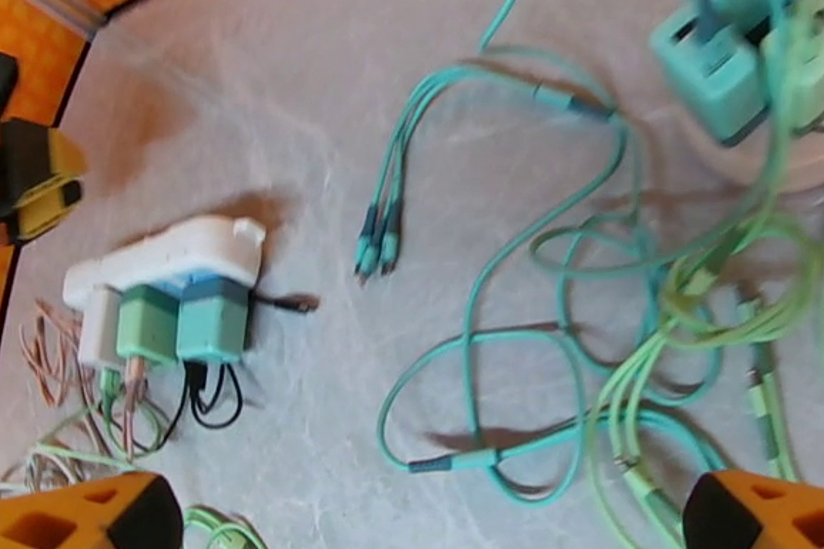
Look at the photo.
Query: If I add a logo on one half, which half keeps it off the teal plug near (215, 320), right or left?
Result: right
Query: Scanning the camera image from right to left, does the white plug near (99, 331) show up later than the gripper?
Result: yes
